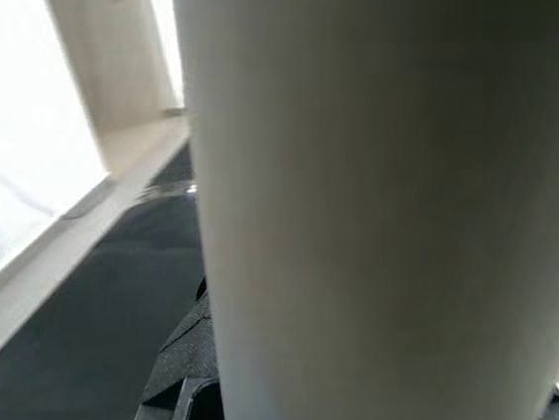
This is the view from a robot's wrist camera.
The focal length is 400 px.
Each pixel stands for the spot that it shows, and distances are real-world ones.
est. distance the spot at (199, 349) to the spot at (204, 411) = 10 millimetres.
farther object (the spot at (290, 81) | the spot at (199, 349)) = The spot at (199, 349).
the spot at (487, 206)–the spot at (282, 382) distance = 36 millimetres.
